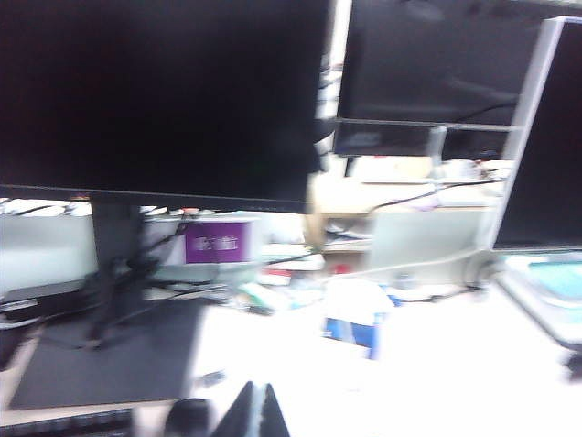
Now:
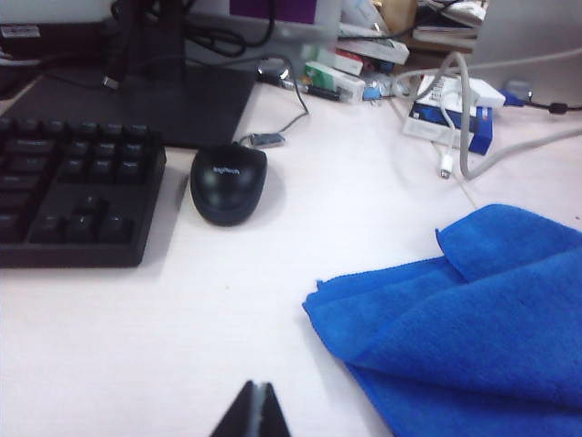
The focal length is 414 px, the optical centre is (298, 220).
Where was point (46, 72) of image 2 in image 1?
[40, 334]
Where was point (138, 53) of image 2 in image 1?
[114, 312]
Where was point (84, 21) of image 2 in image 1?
[70, 286]
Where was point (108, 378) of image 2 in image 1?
out of view
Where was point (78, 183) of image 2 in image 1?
out of view
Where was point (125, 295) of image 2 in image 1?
out of view
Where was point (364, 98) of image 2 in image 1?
[288, 309]
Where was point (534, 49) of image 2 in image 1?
[412, 255]
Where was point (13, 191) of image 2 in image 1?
out of view
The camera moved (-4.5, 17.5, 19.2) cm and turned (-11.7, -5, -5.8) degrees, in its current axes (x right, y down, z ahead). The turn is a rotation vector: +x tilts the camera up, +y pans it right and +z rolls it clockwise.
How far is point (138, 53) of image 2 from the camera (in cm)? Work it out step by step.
Match in image 1: (114, 312)
Lens distortion: small
With the camera's turn undone = (114, 312) rotated by (11.7, 5, 5.8) degrees = (155, 208)
Disparity in y = 208 - 53 = 155 px
Pixels from centre = 208 - 220 = -12 px
Depth = (focal length · move down - pixels from centre · move ahead) / disparity = (414 · 17.5 - (-12) · 19.2) / 155 = (7245 - (-230.4)) / 155 = 7475.4 / 155 = 48.2 cm
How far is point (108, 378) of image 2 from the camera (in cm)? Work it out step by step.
Match in image 1: out of view, so can't triangulate
Estimated depth ≈ 22.0 cm
